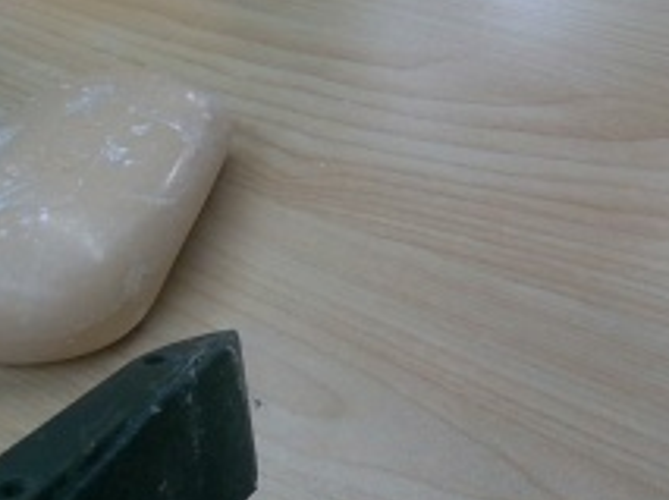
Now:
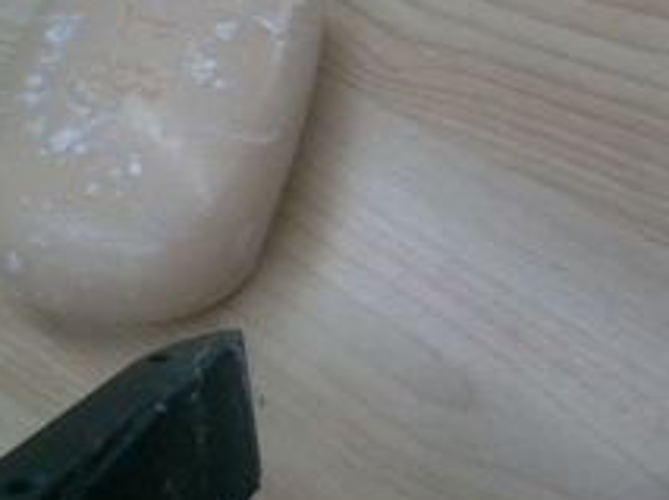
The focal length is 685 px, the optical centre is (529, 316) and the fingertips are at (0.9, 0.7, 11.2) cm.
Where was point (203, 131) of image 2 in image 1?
[108, 193]
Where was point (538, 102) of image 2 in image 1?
[412, 191]
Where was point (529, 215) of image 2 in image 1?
[400, 268]
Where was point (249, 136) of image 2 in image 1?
[149, 198]
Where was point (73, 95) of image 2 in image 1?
[2, 174]
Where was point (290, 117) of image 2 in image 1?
[189, 190]
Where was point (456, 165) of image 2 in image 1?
[339, 238]
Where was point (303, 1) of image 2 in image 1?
[210, 117]
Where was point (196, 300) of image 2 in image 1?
[86, 331]
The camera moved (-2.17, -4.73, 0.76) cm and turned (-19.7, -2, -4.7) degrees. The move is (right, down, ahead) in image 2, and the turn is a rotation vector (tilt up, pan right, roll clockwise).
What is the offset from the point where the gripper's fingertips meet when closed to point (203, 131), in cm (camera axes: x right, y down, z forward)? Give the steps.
Match in image 1: (108, 193)
Lens distortion: small
Corrected for the turn = (108, 193) rotated by (19.7, 2, 4.7) degrees = (106, -111)
Shift in y = -111 − 131 = -242 px
Pixels from centre = -111 − 316 = -427 px
Depth = (focal length × move down − pixels from centre × move ahead) / shift = (685 × (-4.73) − (-427) × 0.76) / (-242) = (-3240.05 − (-324.52)) / (-242) = -2915.53 / (-242) = 12.0 cm
Right of the camera = (x − centre x) × depth / focal length = (203 − 529) × 12.0 / 685 = -5.7 cm
Down from the camera = (y − centre y) × depth / focal length = (131 − 316) × 12.0 / 685 = -3.2 cm
From the fingertips = (right, down, depth) − fingertips = (-5.7, -3.2, 12.0) − (0.9, 0.7, 11.2) = (-6.6, -3.9, 0.8) cm
Is that point where the fingertips would close? no
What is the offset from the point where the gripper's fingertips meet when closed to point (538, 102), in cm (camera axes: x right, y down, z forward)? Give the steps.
Match in image 1: (412, 191)
Lens distortion: small
Corrected for the turn = (412, 191) rotated by (19.7, 2, 4.7) degrees = (445, -88)
Shift in y = -88 − 102 = -190 px
Pixels from centre = -88 − 316 = -404 px
Depth = (focal length × move down − pixels from centre × move ahead) / shift = (685 × (-4.73) − (-404) × 0.76) / (-190) = (-3240.05 − (-307.04)) / (-190) = -2933.01 / (-190) = 15.4 cm
Right of the camera = (x − centre x) × depth / focal length = (538 − 529) × 15.4 / 685 = 0.2 cm
Down from the camera = (y − centre y) × depth / focal length = (102 − 316) × 15.4 / 685 = -4.8 cm
From the fingertips = (right, down, depth) − fingertips = (0.2, -4.8, 15.4) − (0.9, 0.7, 11.2) = (-0.7, -5.5, 4.2) cm
Is that point where the fingertips would close? no
